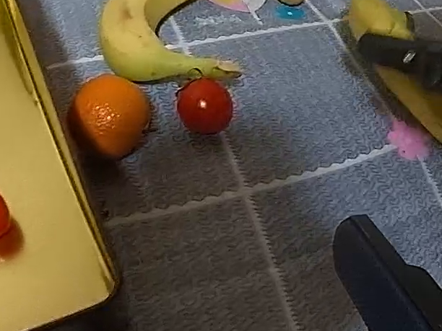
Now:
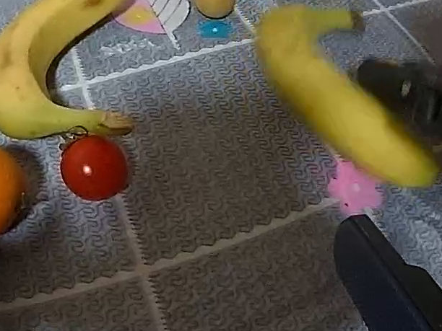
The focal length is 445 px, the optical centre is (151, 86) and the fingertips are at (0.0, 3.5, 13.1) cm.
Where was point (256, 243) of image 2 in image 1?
[334, 176]
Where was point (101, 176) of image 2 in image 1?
[214, 110]
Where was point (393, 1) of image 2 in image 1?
[432, 4]
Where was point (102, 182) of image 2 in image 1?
[215, 115]
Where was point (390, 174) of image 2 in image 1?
[434, 133]
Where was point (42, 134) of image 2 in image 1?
[160, 76]
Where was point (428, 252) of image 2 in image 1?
out of view
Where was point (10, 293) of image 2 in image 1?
[128, 208]
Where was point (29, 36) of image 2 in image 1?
out of view
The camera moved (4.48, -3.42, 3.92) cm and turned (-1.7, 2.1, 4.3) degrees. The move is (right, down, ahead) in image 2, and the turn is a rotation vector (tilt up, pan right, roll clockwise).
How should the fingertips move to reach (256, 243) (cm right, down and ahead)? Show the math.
In image 1: (334, 176)
Lens distortion: significant, but it mostly cancels in the depth
Without the rotation = (334, 176) rotated by (1.7, -2.1, -4.3) degrees = (320, 148)
Shift in y = 148 − 243 = -95 px
Pixels from centre = 148 − 86 = 62 px
Depth = (focal length × move down − pixels from centre × move ahead) / shift = (445 × (-3.42) − 62 × 3.92) / (-95) = (-1521.9 − 243.04) / (-95) = -1764.94 / (-95) = 18.6 cm
Right of the camera ≈ 4.7 cm
Down from the camera ≈ 7.0 cm
Offset = (right, down, depth) − fingertips = (4.7, 7.0, 18.6) − (0.0, 3.5, 13.1) = (4.7, 3.5, 5.5) cm
Is that point where the fingertips would close? no
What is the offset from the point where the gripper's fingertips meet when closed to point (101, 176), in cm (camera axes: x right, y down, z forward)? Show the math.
In image 1: (214, 110)
Lens distortion: small
Without the rotation = (214, 110) rotated by (1.7, -2.1, -4.3) degrees = (199, 93)
Shift in x = 199 − 101 = 98 px
Pixels from centre = 199 − 151 = 48 px
Depth = (focal length × move right − pixels from centre × move ahead) / shift = (445 × 4.48 − 48 × 3.92) / 98 = (1993.6 − 188.16) / 98 = 1805.44 / 98 = 18.4 cm
Right of the camera = (x − centre x) × depth / focal length = (101 − 151) × 18.4 / 445 = -2.1 cm
Down from the camera = (y − centre y) × depth / focal length = (176 − 86) × 18.4 / 445 = 3.7 cm
Offset = (right, down, depth) − fingertips = (-2.1, 3.7, 18.4) − (0.0, 3.5, 13.1) = (-2.1, 0.2, 5.3) cm
Is that point where the fingertips would close? no
